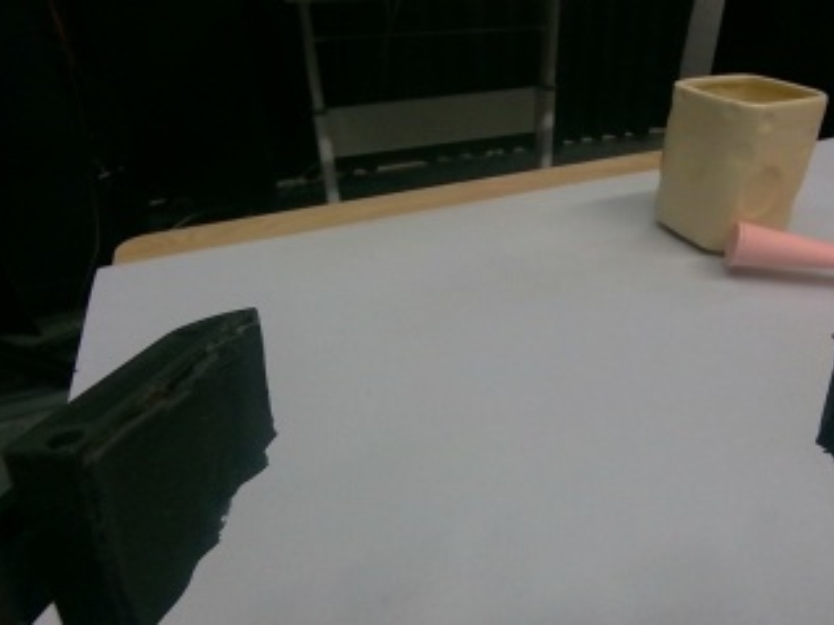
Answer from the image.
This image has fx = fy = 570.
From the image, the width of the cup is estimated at 0.097 metres.
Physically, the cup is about 0.142 metres in length.
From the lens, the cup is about 0.366 metres away.
